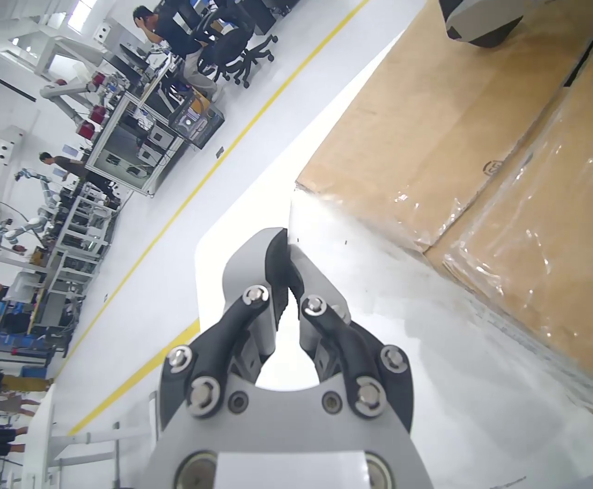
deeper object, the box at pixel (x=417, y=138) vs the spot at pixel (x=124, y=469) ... the spot at pixel (x=124, y=469)
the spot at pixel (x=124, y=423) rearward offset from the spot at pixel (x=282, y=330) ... 1.33 m
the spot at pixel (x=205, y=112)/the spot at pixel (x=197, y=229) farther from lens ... the spot at pixel (x=205, y=112)
